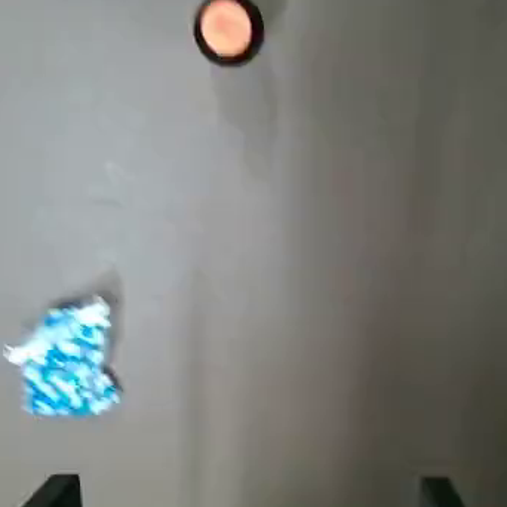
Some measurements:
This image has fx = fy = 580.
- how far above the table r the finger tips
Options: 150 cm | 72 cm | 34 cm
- 34 cm
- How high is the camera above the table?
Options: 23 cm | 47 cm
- 47 cm
